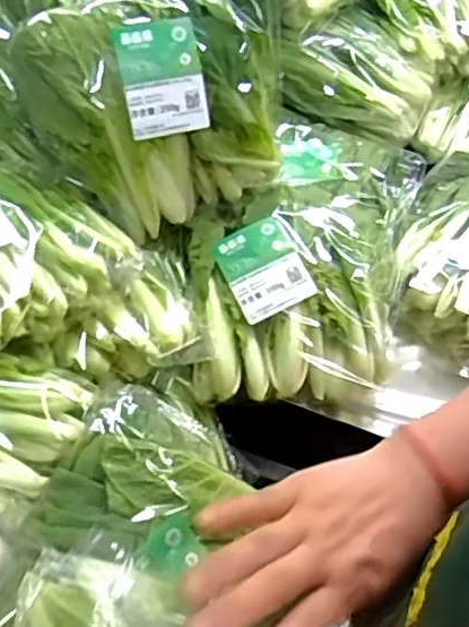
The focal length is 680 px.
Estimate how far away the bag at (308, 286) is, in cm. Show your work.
Edge pixels: (292, 113), (292, 399)
Real size ≈ 24.2 cm
Size in the image = 399 − 113 = 286 px
Depth = focal length × real size / size in the image = 680 × 24.2 / 286 = 57.5 cm
